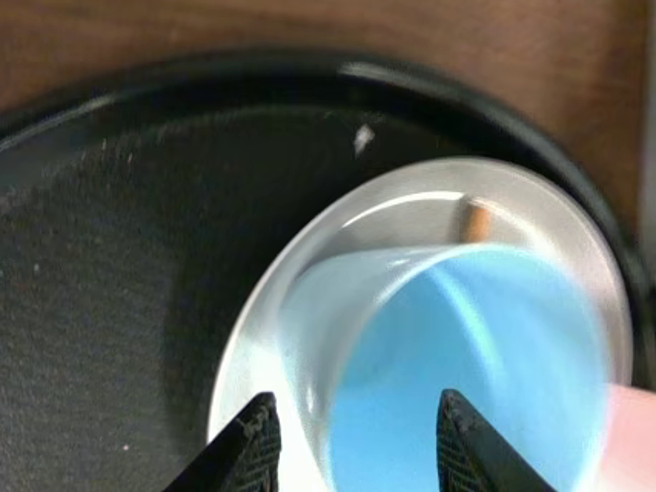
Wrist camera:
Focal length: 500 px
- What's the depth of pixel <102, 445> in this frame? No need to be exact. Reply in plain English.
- The distance from the camera to pixel <102, 445> is 17 cm.
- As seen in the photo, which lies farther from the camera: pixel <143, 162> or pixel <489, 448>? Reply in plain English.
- Of the two, pixel <143, 162> and pixel <489, 448>, the farther is pixel <143, 162>.
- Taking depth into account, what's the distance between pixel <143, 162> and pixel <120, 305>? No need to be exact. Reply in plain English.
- Straight-line distance, pixel <143, 162> to pixel <120, 305>: 5 cm.
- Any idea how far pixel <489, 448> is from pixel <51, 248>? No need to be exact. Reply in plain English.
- The distance from pixel <489, 448> to pixel <51, 248> is 14 cm.
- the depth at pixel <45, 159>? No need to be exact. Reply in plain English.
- By my estimate, pixel <45, 159> is 15 cm from the camera.
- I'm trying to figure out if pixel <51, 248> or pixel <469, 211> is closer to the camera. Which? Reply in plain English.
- Between pixel <469, 211> and pixel <51, 248>, the nearer to the camera turns out to be pixel <51, 248>.
